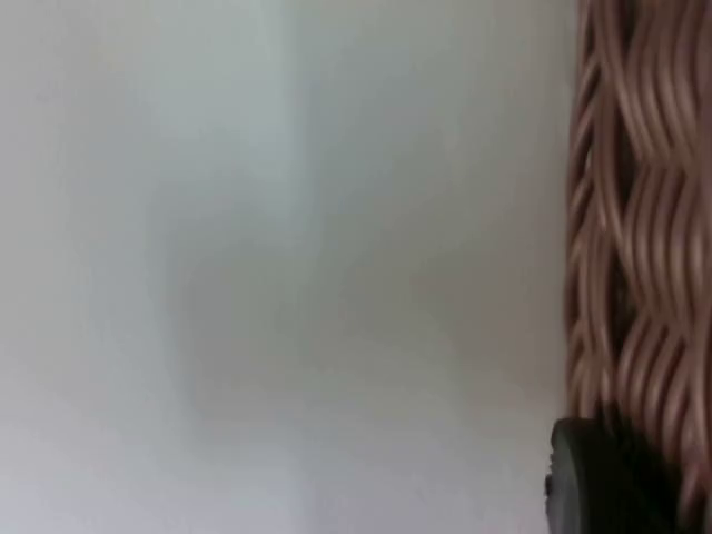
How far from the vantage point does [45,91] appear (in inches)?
4.56

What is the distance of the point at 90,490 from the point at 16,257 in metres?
0.044

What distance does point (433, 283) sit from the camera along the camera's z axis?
13.8 cm

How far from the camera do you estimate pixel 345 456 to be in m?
0.138

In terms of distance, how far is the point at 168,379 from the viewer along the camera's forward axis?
12.7 centimetres

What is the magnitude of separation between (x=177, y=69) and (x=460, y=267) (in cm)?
6.5

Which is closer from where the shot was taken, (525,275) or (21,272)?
(21,272)

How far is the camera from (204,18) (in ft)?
0.396

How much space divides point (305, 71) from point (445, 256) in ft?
0.147

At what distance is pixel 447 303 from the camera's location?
0.456 feet

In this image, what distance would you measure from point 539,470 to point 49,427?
0.099 metres

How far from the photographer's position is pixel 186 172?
0.404ft

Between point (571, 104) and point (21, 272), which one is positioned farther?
point (571, 104)

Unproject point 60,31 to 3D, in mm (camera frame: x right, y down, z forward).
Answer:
(-50, -41, 115)

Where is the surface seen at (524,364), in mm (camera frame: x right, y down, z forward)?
(35, 18, 145)

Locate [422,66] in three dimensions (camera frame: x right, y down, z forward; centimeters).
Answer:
(1.2, -4.1, 13.2)

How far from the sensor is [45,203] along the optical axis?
118 mm

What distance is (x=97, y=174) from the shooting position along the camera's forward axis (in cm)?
11.9

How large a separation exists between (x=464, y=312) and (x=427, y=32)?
5.5 centimetres

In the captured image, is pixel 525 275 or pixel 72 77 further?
pixel 525 275

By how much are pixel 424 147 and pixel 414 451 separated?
0.062m
